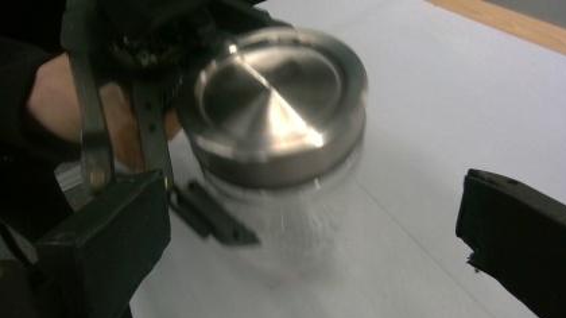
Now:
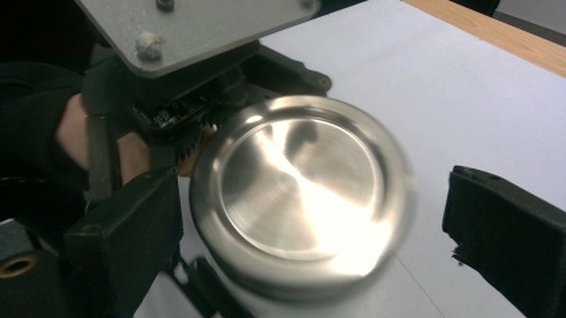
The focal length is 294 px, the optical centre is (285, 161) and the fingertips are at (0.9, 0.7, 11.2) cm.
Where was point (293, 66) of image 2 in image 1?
[258, 15]
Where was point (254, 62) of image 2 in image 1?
[221, 11]
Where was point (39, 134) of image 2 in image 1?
[8, 104]
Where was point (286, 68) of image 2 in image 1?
[251, 15]
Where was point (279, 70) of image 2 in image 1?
[246, 18]
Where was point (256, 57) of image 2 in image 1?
[220, 2]
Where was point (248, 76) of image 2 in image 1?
[218, 23]
